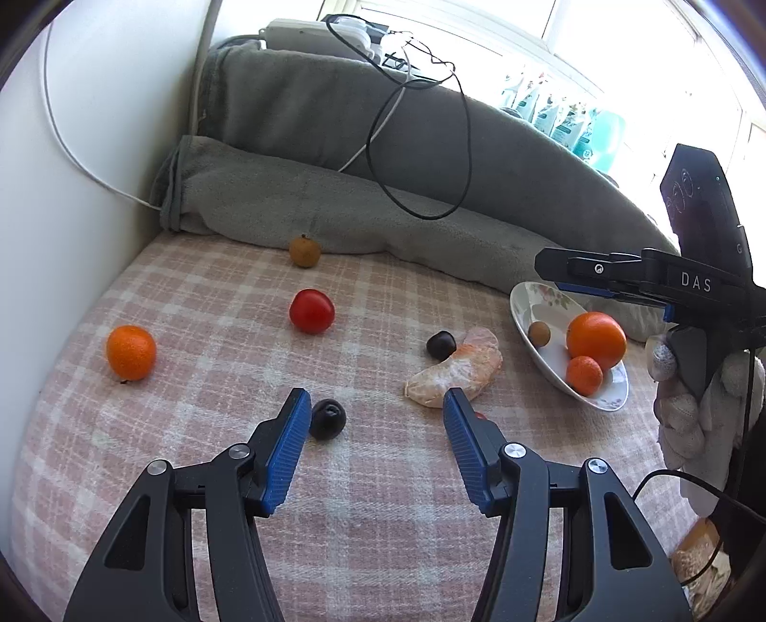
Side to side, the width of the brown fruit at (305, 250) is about 1.3in.
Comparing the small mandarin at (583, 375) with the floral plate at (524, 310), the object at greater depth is the floral plate.
